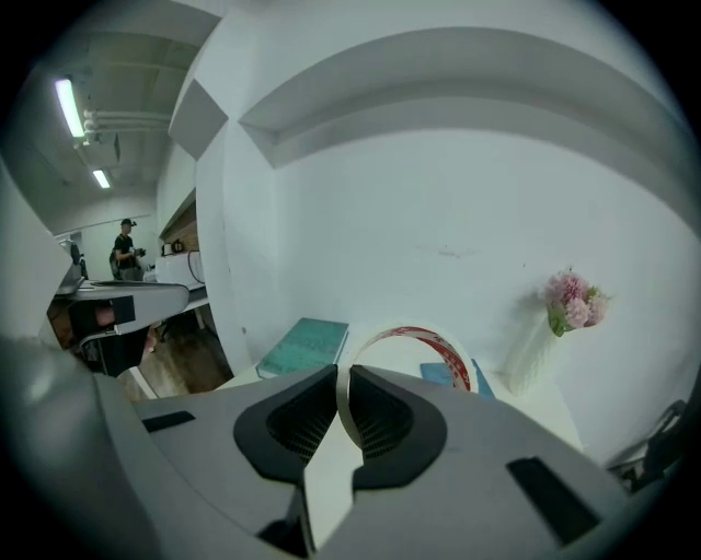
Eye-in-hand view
**Question:** How far does the camera sit from the spot at (367, 417)? [cm] Just the number.
**Answer:** 7.9

**Question:** Measure how far the spot at (291, 301) and the spot at (440, 316) are from each other. [cm] Just the number.
**Answer:** 48.8

**Question:** Could you check if the spot at (291, 301) is closer to the camera than 30 centimetres?
**Answer:** Nope.

**Question:** hey which is further back, the spot at (440, 316) or the spot at (295, 278)
**Answer:** spot at (295, 278)

